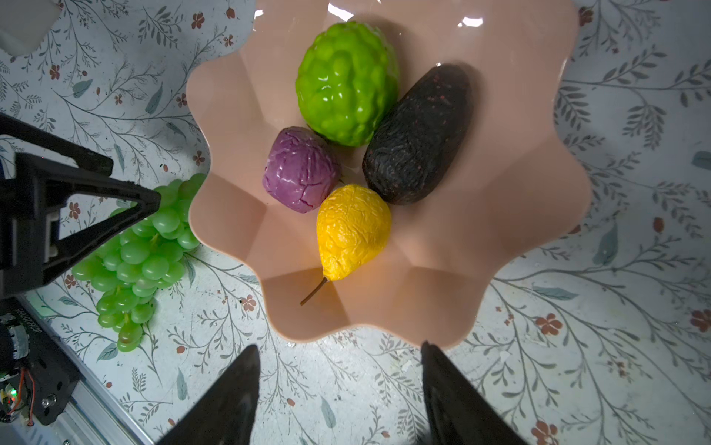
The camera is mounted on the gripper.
Am I to the right of the purple ball at (302, 172), meaning I should slide left?
a) Yes
b) No
a
how far r the fingers from the dark avocado
a) 5 in
b) 2 in
c) 10 in
d) 1 in
a
Is the separation between the fruit bowl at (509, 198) and the tool tip below 4 in?
a) No
b) Yes
a
Which of the two, the bumpy lime-green ball at (349, 73) or the yellow fruit, is closer to the fingers of the gripper?
a) the bumpy lime-green ball
b) the yellow fruit
b
If the hand keeps moving straight where it points, how far until the fingertips are level with the purple ball at (302, 172)?
a) 2 in
b) 4 in
b
Given the wrist camera frame, should the end effector be moved up or down to point directly at the purple ball at (302, 172)?
a) down
b) up
b
